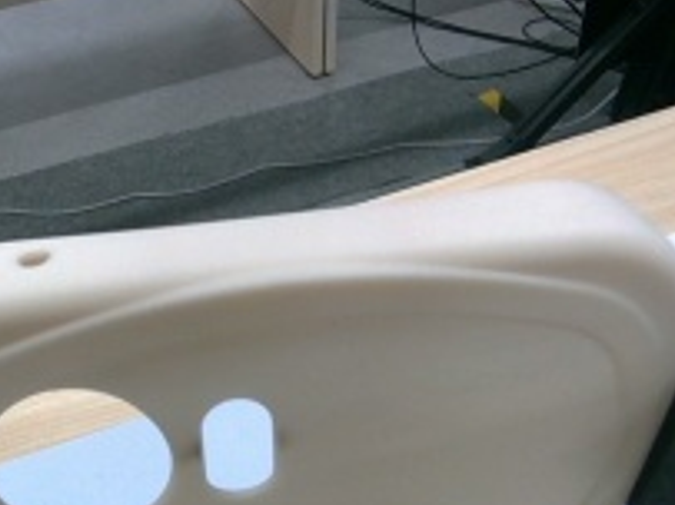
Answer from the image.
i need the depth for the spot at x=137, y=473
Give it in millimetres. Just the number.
248
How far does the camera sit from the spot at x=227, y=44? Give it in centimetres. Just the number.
186.7
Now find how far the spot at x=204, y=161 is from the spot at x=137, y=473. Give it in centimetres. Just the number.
130.2
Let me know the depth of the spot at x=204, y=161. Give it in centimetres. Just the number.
150.3
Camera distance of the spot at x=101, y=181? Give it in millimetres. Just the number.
1449
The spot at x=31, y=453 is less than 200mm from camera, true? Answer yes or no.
No.
